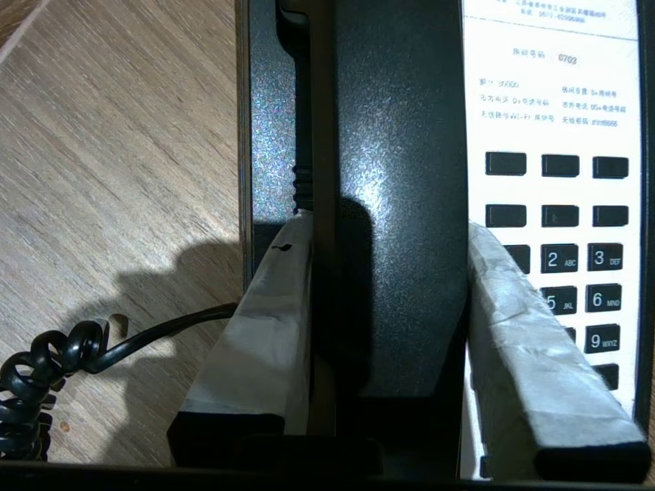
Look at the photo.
pixel of the long black plastic phone handset: (397, 171)
Euclidean point (636, 291)–point (35, 176): 22.7 cm
point (479, 156) depth value: 14.7 cm
